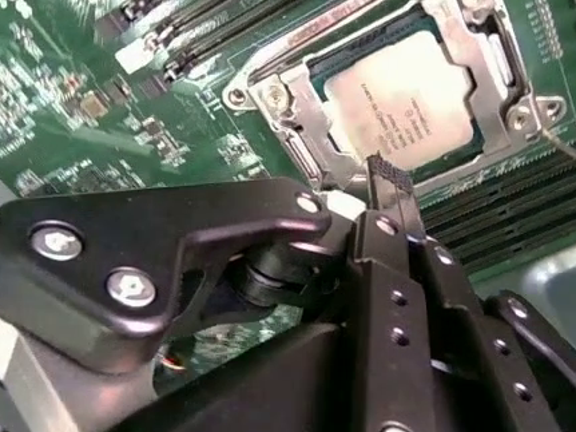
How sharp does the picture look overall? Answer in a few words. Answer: Somewhat soft and slightly blurry.
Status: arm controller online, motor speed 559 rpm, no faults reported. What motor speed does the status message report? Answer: The reported motor speed is 559 rpm.
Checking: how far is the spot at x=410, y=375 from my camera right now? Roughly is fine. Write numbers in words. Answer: eight centimetres
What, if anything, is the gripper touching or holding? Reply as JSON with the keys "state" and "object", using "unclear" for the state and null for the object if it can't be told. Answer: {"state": "unclear", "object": null}
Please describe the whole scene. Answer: A black gripper reaches over a green circuit board from the lower part of the view. Its fingertips are near a processor sitting in a metal socket frame. Dark slots and many small electronic components are visible around the processor.
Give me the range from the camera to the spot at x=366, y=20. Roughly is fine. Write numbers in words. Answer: sixteen centimetres
